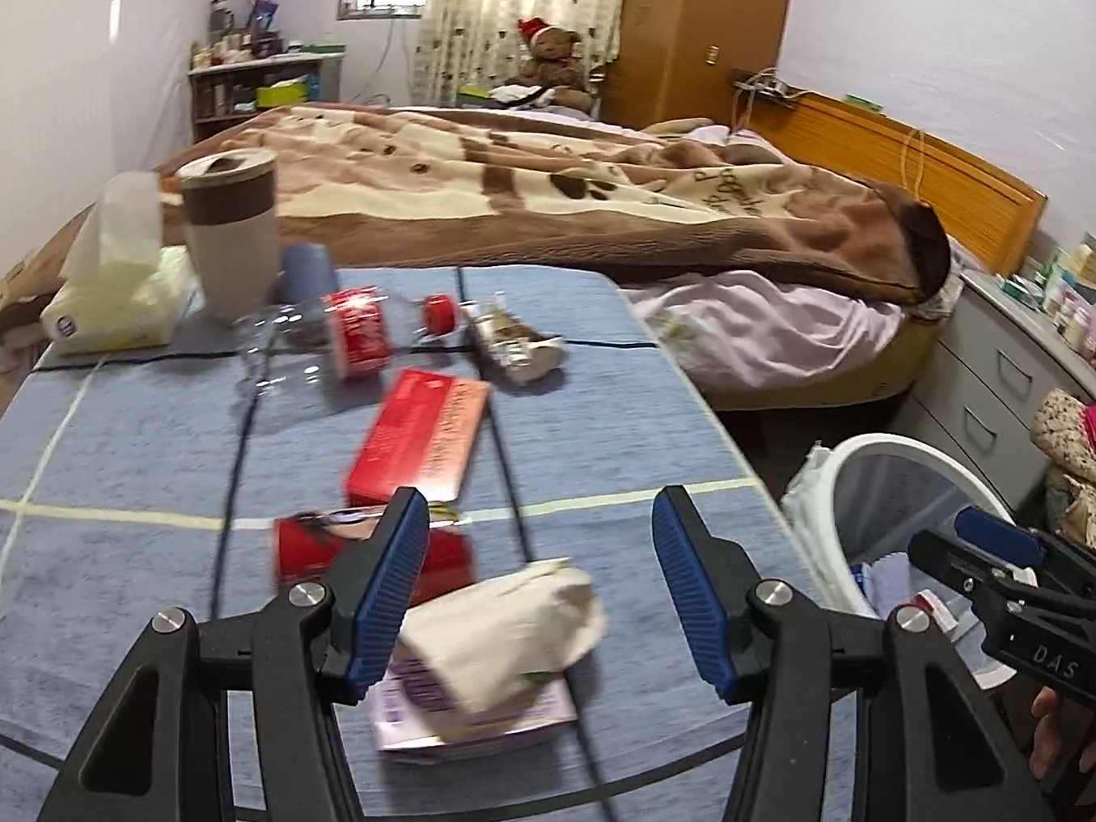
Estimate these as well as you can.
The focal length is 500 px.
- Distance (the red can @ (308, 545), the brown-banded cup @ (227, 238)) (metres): 0.27
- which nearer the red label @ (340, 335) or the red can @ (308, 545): red can
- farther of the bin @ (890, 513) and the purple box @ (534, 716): bin
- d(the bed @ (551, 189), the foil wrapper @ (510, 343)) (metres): 0.64
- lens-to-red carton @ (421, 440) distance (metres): 0.27
